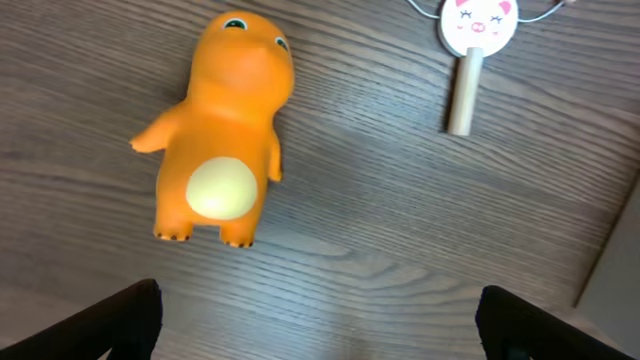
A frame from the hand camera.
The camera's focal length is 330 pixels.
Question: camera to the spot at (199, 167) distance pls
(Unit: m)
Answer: approx. 0.177 meters

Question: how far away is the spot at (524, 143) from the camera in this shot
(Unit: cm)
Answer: approx. 24.3 centimeters

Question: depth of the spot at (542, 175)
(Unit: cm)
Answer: approx. 24.8 centimeters

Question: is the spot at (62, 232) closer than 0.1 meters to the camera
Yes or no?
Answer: no

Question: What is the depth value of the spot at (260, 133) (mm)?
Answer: approx. 195 millimeters

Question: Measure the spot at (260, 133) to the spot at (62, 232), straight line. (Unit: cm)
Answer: approx. 20.0 centimeters

